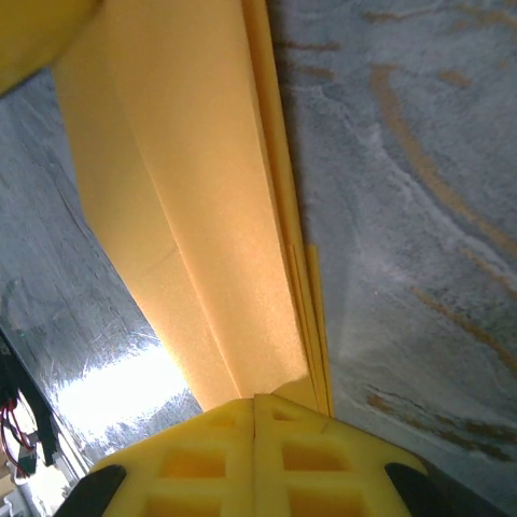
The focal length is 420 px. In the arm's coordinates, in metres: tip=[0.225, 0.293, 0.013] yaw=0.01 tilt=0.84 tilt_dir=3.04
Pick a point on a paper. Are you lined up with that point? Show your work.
Paper: at (196, 215)
Going straight down, the gripper lands at: (263, 413)
Offset right in the picture ≈ -0.016 m
Offset up in the picture ≈ 0.043 m
Picture right, in the arm's axes = (cos(yaw), sin(yaw)) = (cos(0.01), sin(0.01)) = (1.000, 0.010)
Picture up, in the arm's axes = (-sin(yaw), cos(yaw)) = (-0.010, 1.000)
Move = offset right × picture right + offset up × picture up = -0.016 × (1.000, 0.010) + 0.043 × (-0.010, 1.000) = (-0.016, 0.043) m
Goal = tip + move = (0.225, 0.293) + (-0.016, 0.043) = (0.209, 0.336) m
Distance to move = √((-0.016)² + 0.043²) = 0.046 m
Lined up (within 0.02 m)? 0.046 ≥ 0.02, so no
